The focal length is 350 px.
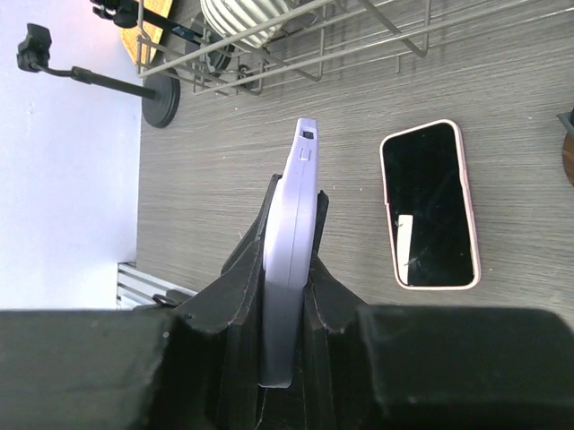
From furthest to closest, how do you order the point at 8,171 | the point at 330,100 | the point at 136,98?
the point at 136,98, the point at 8,171, the point at 330,100

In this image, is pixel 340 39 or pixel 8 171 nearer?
pixel 340 39

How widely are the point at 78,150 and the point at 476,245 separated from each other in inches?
27.83

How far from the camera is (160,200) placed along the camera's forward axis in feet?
2.123

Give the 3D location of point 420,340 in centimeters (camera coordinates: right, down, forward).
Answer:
(1.2, 1.1, 3.2)

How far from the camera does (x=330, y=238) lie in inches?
15.76

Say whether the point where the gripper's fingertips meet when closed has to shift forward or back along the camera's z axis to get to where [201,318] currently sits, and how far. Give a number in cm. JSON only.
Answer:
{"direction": "back", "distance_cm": 7.6}

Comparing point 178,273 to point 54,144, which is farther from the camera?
point 54,144

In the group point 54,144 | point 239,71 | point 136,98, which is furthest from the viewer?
point 136,98

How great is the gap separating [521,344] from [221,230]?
51.2 cm

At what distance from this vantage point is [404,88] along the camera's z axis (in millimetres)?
344

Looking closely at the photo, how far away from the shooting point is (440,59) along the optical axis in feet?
1.057

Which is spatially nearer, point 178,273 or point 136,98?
point 178,273

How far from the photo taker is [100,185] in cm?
71.9

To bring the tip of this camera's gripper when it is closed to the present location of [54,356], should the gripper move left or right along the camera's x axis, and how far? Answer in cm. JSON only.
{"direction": "left", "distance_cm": 1.8}

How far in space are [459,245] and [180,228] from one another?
448 millimetres

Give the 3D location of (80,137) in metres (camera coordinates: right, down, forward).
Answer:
(-0.409, -0.152, 0.684)

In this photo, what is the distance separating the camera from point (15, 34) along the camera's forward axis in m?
0.597

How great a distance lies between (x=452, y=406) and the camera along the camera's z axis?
0.028 m

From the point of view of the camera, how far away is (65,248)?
2.232 ft

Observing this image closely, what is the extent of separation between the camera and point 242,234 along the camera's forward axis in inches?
19.61

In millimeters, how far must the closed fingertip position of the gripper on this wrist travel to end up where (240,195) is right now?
360

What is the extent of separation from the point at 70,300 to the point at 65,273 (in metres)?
0.057

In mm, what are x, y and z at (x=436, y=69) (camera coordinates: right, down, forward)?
(138, -135, 324)

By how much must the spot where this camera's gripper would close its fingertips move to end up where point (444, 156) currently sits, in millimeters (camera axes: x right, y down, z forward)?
(141, -70, 160)

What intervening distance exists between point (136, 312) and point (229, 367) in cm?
3.2

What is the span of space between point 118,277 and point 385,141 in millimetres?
655
